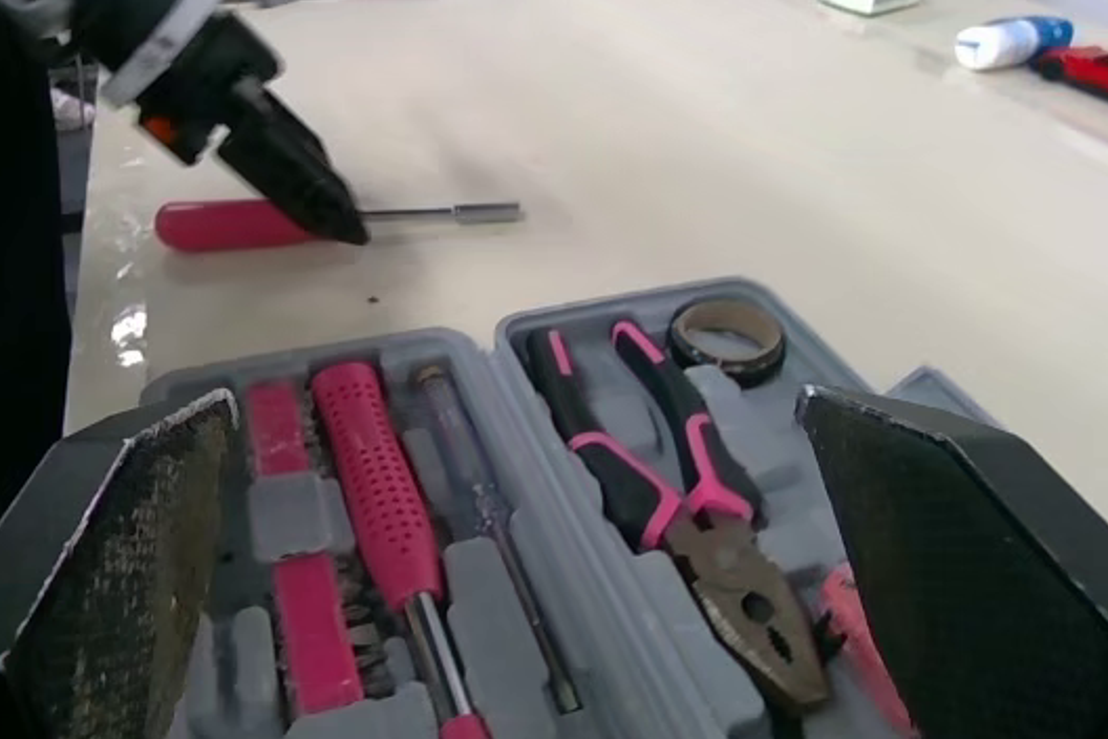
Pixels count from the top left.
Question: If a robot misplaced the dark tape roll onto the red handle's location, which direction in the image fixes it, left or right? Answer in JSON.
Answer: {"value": "right"}

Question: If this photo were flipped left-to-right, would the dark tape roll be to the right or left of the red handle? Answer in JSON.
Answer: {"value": "left"}

